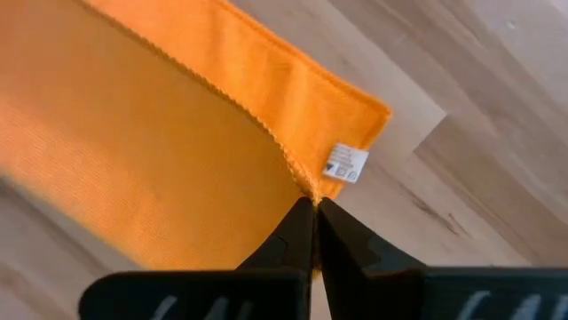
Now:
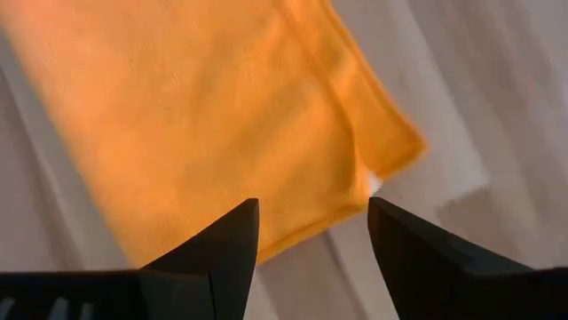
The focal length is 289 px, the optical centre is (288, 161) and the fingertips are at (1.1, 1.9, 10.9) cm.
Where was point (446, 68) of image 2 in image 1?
[377, 35]
